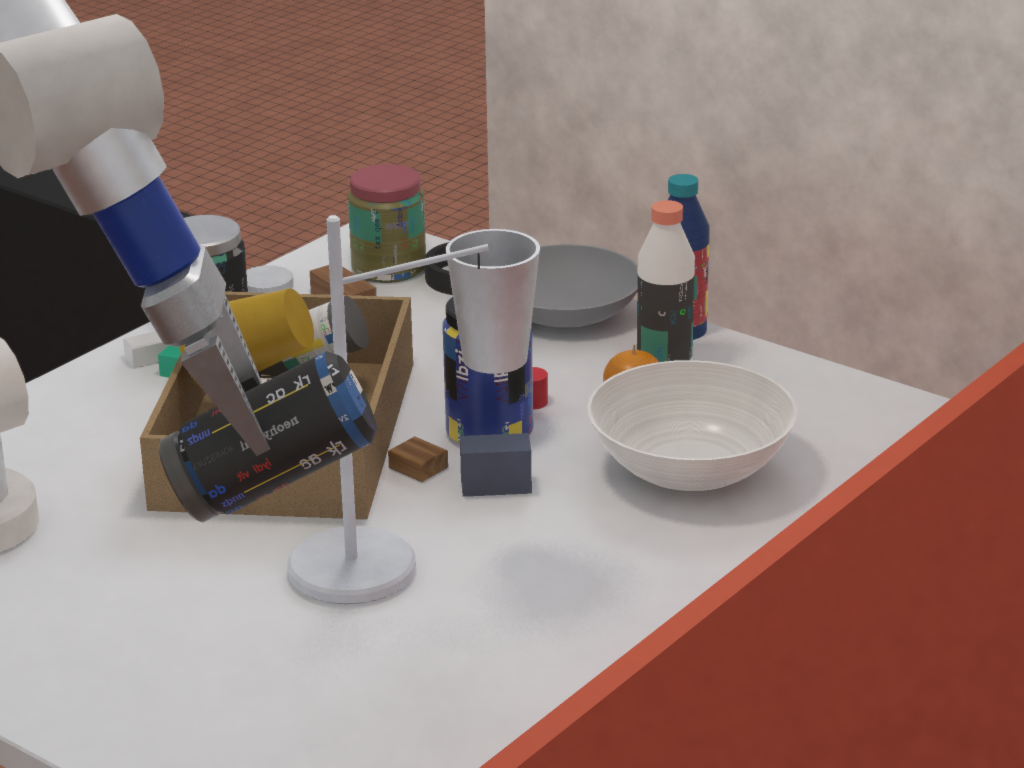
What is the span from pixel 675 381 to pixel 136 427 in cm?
51.6

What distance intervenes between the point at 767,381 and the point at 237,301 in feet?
1.632

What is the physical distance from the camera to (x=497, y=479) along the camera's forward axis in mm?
2127

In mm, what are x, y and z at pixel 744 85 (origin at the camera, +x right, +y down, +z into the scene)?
(255, -327, 2590)

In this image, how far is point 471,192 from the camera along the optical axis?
185.79 inches

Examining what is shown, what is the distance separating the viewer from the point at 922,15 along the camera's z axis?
7.927 feet

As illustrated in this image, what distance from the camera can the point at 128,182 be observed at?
1.503 meters

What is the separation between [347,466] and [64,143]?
0.558 metres

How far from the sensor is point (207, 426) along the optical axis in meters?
1.578

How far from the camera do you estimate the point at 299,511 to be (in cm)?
210.3

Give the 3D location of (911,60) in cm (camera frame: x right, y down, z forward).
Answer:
(41.4, -33.5, 244.5)

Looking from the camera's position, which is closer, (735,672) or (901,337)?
(735,672)

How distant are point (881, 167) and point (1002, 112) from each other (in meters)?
0.164

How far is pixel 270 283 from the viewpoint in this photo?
2507 mm

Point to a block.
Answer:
(496, 464)

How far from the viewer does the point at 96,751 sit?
1803 millimetres

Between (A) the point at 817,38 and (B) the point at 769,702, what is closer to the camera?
(B) the point at 769,702
